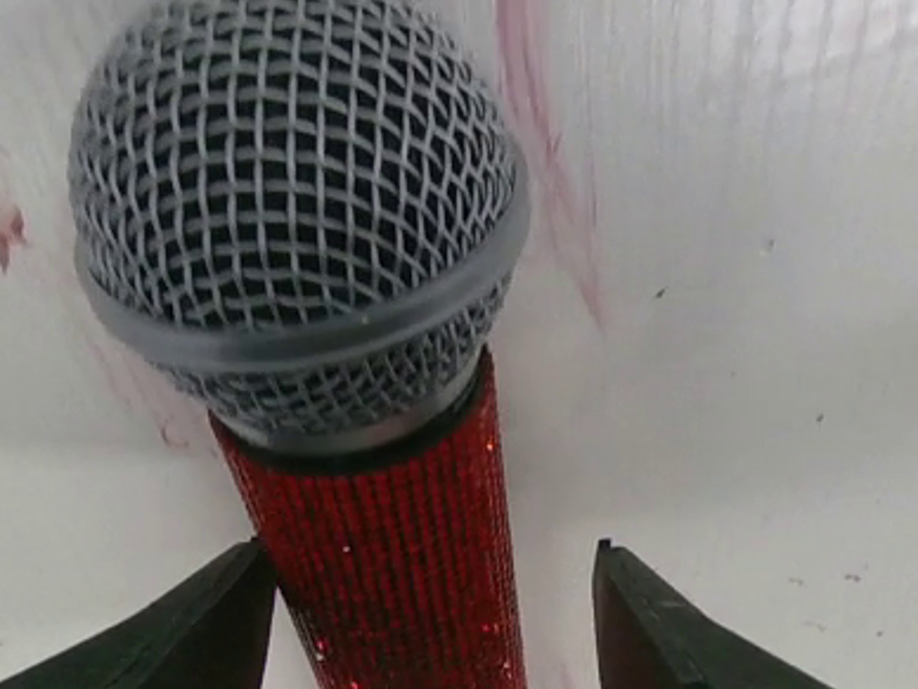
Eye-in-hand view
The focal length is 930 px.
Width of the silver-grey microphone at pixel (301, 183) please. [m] Around 0.054 metres.
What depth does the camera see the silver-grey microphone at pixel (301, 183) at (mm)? Around 96 millimetres.
